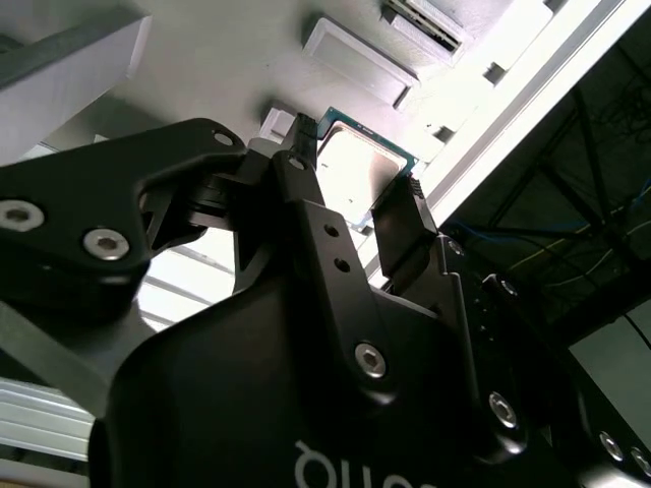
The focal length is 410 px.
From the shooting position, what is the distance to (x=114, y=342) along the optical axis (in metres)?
0.065

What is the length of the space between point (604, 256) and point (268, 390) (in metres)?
1.620

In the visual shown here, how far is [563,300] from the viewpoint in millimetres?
1489

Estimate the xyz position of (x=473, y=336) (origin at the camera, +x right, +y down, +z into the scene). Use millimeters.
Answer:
(33, 21, 88)

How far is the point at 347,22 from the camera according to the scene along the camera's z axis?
0.619 ft

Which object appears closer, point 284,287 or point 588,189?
point 284,287

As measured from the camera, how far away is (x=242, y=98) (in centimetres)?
21.0

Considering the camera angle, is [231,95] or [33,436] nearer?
[231,95]

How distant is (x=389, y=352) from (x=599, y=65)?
123.8 centimetres

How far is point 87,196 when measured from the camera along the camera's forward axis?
7.0 centimetres

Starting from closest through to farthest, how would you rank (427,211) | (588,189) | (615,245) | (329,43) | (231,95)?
(427,211) → (329,43) → (231,95) → (615,245) → (588,189)

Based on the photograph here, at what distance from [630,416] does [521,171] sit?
70.0 centimetres

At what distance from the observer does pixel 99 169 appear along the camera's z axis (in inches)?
3.04

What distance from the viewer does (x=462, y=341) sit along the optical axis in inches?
3.41

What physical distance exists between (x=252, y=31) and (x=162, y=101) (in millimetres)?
60

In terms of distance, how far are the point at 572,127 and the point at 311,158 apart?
118.5 cm

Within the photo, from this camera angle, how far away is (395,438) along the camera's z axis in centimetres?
6.6

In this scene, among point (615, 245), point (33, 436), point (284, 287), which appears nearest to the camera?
point (284, 287)

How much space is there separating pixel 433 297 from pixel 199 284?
230 mm

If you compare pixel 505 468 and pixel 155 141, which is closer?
pixel 505 468

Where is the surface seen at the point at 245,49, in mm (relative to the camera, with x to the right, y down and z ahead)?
(-38, -94, 195)

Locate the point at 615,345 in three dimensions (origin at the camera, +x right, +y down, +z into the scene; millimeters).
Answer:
(788, 277, 1073)

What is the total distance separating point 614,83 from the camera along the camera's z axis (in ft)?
3.361
